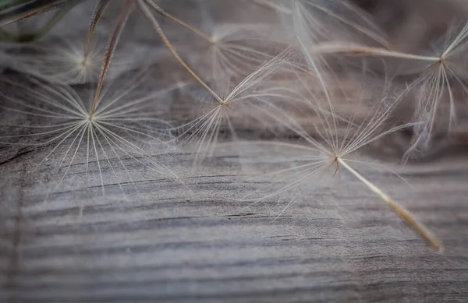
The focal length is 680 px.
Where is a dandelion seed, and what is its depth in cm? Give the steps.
Location: (333, 152)
Edge pixels: (272, 116), (441, 245)
Size in the image = sqrt((441 - 272)**2 + (245 - 116)**2) = 213 px
True size ~ 2.5 cm
Depth = focal length * true size / size in the image = 680 * 2.5 / 213 = 8.0 cm
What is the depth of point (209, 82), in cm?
8.6
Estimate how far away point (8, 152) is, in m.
0.073
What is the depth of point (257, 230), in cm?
7.0
